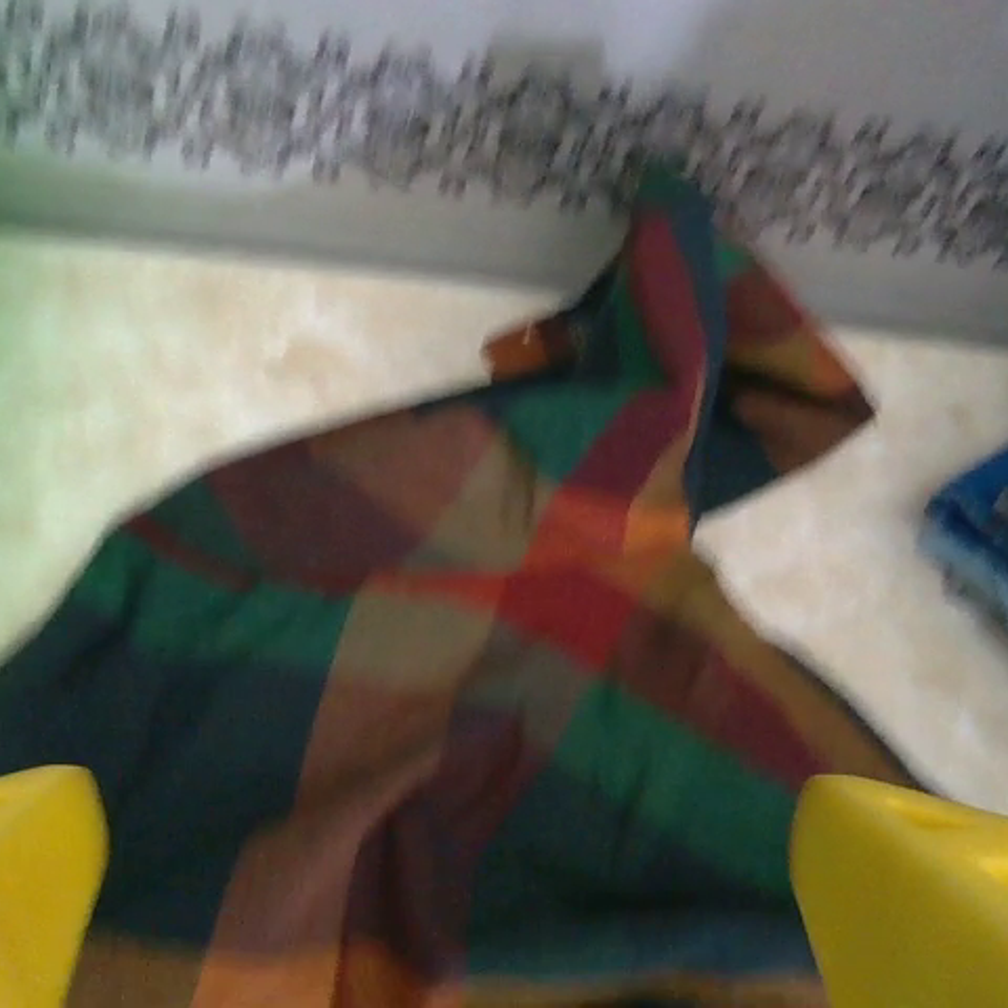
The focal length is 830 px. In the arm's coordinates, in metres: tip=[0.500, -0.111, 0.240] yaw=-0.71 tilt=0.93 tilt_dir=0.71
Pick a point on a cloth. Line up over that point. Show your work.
Cloth: at (433, 729)
Where the gripper would land: (330, 880)
Gap right in the picture ≈ 0.034 m
Gap up in the picture ≈ 0.051 m
Picture right, in the arm's axes = (cos(yaw), sin(yaw)) = (cos(-0.71), sin(-0.71)) = (0.758, -0.652)
Picture up, in the arm's axes = (-sin(yaw), cos(yaw)) = (0.652, 0.758)
Move = gap right × picture right + gap up × picture up = 0.034 × (0.758, -0.652) + 0.051 × (0.652, 0.758) = (0.059, 0.016) m
Goal = tip + move = (0.500, -0.111) + (0.059, 0.016) = (0.559, -0.095) m
Length of the move = √(0.059² + 0.016²) = 0.061 m
Lined up before moving (within 0.02 m)? 0.061 ≥ 0.02, so no
